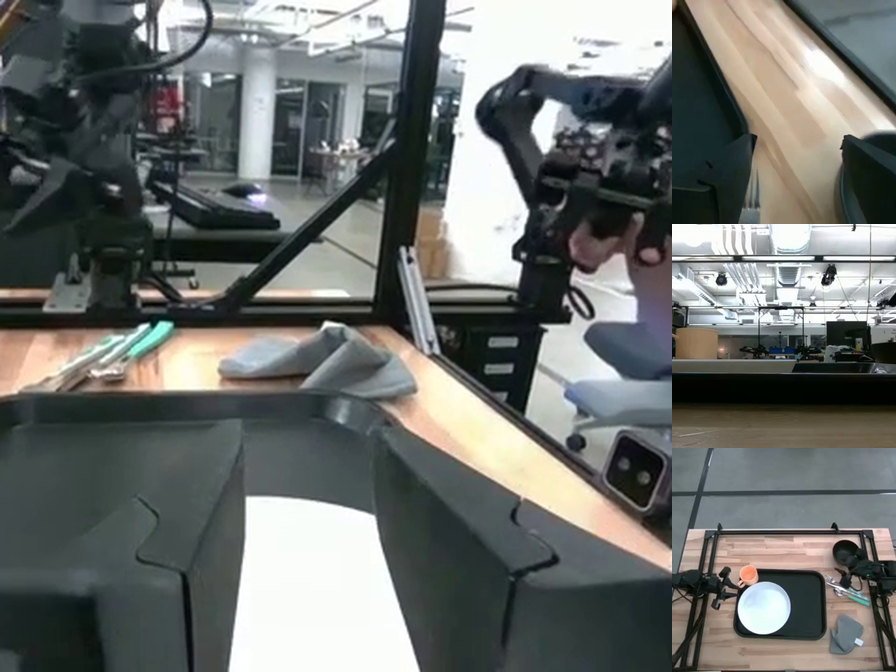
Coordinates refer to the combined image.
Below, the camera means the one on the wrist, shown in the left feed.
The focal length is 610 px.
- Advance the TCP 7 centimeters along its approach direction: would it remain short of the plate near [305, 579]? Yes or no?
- Yes
